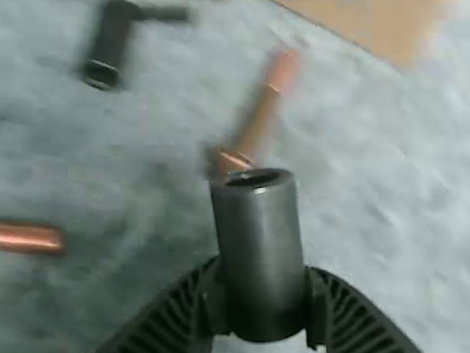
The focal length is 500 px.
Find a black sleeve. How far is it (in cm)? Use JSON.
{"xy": [258, 236], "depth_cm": 10.3}
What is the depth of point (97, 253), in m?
0.168
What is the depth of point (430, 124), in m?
0.223
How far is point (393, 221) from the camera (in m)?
0.197
